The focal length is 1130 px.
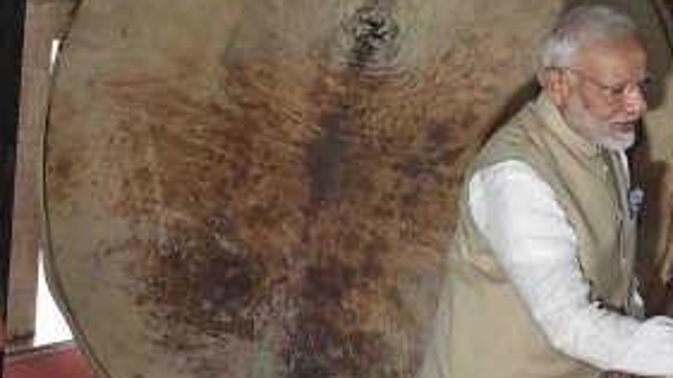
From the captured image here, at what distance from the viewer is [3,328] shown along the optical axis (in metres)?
3.08

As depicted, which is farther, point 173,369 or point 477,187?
point 173,369

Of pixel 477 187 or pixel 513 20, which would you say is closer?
pixel 477 187

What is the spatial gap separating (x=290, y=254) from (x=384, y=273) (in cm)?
25

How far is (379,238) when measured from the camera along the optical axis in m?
2.72

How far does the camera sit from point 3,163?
3.13 metres

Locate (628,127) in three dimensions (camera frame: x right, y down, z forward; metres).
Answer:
(0.44, -0.09, 1.70)

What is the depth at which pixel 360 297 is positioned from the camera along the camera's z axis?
2.73 meters

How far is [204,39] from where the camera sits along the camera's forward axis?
2.84 m

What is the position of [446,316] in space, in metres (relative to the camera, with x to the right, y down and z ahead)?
(0.17, 0.20, 1.78)

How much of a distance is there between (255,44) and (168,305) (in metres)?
0.70

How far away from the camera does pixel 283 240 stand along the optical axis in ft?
9.23

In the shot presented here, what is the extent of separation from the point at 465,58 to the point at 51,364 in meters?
4.07

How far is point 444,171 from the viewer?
8.76 ft

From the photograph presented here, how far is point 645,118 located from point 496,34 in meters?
0.41

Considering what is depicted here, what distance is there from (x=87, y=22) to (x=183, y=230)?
1.90 ft

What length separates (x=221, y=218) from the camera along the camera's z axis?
2862mm

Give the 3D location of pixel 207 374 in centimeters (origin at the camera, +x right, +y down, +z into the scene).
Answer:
(-33, 47, 286)

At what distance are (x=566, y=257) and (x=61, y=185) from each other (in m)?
1.69

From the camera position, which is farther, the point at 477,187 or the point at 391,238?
the point at 391,238

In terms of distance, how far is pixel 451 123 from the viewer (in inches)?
105
